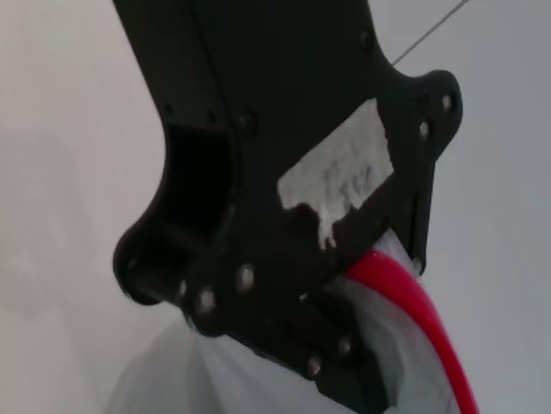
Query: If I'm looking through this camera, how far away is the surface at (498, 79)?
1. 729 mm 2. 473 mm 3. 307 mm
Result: 2
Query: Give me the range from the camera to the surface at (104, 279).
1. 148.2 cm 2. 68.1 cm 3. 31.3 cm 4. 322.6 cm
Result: 3
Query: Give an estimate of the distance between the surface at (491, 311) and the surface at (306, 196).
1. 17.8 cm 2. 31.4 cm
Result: 2
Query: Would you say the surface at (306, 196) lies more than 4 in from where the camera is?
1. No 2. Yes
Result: 2
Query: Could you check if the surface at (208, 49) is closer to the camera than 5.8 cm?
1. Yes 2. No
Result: 2
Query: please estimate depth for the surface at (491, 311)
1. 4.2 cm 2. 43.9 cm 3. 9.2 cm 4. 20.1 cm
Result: 2
